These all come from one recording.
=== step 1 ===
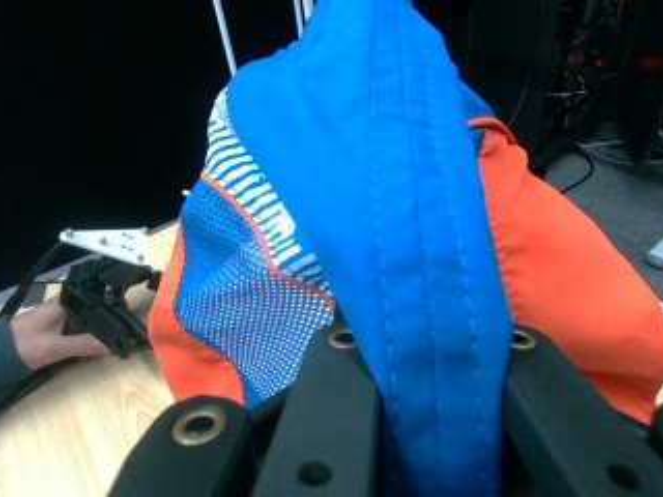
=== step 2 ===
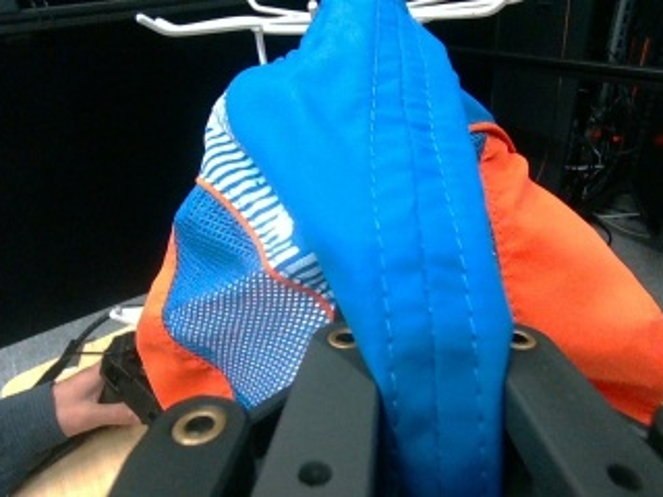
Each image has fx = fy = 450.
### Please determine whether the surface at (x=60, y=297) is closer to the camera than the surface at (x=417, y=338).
No.

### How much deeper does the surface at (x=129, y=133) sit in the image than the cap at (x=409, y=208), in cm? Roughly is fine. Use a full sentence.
Along the viewing axis, the surface at (x=129, y=133) lies beyond the cap at (x=409, y=208) by 117 centimeters.

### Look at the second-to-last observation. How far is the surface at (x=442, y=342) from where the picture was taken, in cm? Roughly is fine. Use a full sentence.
From the look of it, the surface at (x=442, y=342) is 7 centimeters from the camera.

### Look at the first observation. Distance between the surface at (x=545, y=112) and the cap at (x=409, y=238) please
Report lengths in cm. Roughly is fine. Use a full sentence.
In the real scene, the surface at (x=545, y=112) and the cap at (x=409, y=238) are separated by 190 centimeters, point to point.

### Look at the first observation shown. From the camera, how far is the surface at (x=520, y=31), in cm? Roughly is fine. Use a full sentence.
The surface at (x=520, y=31) lies at roughly 155 centimeters from the camera.

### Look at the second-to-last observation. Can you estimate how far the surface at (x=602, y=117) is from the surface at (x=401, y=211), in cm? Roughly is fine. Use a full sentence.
The straight-line distance between the surface at (x=401, y=211) and the surface at (x=602, y=117) is 232 centimeters.

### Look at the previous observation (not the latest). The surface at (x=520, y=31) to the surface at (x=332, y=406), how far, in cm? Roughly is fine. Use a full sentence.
The straight-line distance between the surface at (x=520, y=31) and the surface at (x=332, y=406) is 181 centimeters.

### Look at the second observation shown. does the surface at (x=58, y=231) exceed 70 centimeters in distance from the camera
Yes.

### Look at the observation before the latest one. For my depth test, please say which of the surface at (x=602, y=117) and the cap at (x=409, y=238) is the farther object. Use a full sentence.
Of the surface at (x=602, y=117) and the cap at (x=409, y=238), the camera is farther from the surface at (x=602, y=117).

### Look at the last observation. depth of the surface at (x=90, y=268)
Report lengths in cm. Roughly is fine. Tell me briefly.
The surface at (x=90, y=268) is at a depth of 139 centimeters.

